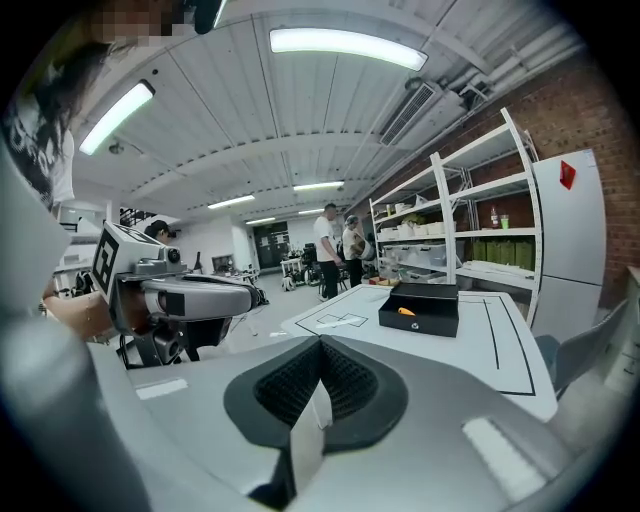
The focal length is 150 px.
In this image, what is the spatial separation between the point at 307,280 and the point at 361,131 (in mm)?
3745

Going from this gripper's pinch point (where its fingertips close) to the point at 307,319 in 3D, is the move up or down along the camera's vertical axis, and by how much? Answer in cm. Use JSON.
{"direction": "down", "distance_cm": 19.4}

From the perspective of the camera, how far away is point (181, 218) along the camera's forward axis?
383.5 cm

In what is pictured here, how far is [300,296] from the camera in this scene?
336.3 centimetres

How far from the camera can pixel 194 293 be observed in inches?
4.10

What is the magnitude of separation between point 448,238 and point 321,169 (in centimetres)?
307.7

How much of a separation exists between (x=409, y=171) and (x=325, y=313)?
3.416 metres

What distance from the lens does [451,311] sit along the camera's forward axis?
0.390m

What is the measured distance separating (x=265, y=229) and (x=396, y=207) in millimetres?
4209

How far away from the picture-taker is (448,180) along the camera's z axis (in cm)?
175.2

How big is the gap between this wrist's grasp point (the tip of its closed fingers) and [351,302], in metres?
0.635

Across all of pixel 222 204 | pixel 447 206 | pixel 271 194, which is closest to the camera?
pixel 447 206

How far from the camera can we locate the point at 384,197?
2731 mm

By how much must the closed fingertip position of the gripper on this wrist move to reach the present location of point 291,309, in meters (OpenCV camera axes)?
(-0.513, 0.881, 2.588)

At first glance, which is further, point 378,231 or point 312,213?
point 312,213

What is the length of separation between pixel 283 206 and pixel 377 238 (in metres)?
3.351

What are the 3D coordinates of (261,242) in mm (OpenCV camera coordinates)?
(-2051, -587, 5125)

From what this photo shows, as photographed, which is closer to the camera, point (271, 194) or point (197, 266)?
point (197, 266)

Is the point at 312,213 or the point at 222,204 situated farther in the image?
the point at 312,213

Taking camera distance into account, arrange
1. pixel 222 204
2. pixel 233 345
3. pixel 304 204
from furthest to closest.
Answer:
pixel 304 204 > pixel 222 204 > pixel 233 345

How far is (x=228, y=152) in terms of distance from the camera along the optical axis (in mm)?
1962

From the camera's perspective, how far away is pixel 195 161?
190.0 cm

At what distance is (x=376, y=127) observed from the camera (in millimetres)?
1959

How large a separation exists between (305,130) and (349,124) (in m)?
0.701

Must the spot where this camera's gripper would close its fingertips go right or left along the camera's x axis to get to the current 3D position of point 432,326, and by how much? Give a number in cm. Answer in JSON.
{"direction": "right", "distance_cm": 32.6}

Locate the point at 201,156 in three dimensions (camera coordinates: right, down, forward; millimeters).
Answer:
(-2003, -1744, 1881)

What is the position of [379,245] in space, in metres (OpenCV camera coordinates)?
(1.478, -0.336, 3.577)
